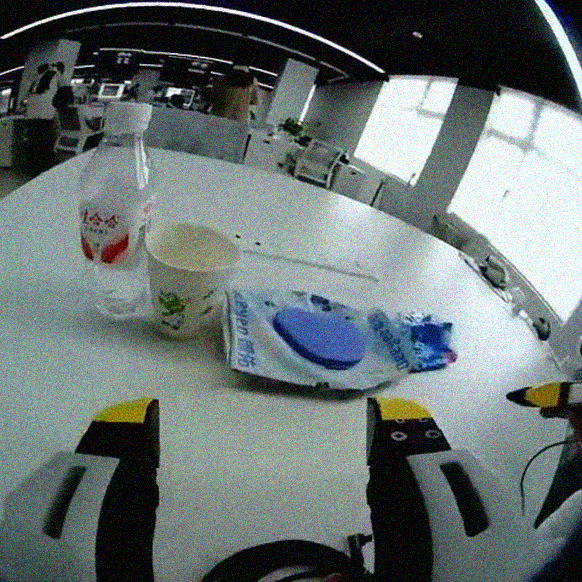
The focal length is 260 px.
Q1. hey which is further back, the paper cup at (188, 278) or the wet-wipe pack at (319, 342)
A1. the wet-wipe pack

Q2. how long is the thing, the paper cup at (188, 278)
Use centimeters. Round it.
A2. roughly 10 centimetres

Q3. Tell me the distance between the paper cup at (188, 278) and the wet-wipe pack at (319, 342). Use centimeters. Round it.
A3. roughly 14 centimetres

